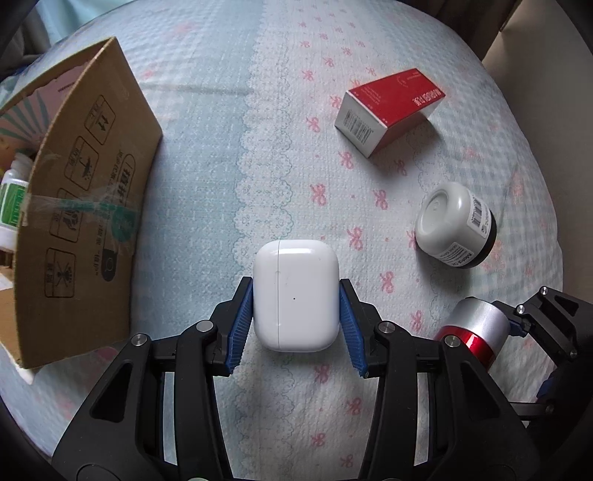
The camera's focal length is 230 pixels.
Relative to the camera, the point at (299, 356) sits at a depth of thirteen centimetres.
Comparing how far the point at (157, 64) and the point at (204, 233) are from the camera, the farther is the point at (157, 64).
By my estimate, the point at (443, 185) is fourteen centimetres from the camera.
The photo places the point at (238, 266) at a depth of fourteen centimetres.
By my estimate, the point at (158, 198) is fourteen centimetres from the camera.
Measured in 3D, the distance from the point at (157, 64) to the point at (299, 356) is thirty-one centimetres.
